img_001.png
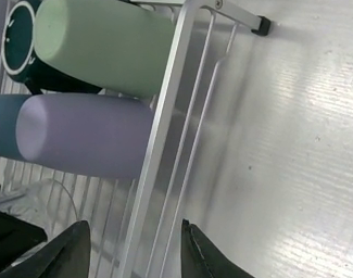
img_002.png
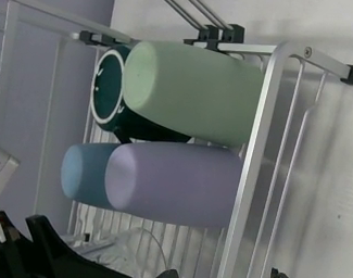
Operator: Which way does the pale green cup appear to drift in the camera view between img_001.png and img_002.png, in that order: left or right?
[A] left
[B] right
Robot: B
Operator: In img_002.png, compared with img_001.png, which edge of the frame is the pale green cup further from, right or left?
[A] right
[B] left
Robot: B
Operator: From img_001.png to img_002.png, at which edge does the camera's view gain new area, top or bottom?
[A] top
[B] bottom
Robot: A
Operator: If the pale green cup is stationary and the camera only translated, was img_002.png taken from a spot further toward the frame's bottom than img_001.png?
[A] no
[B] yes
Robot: A
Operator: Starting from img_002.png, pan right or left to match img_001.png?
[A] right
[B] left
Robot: A
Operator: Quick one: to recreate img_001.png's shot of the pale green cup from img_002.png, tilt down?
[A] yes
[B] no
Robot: A
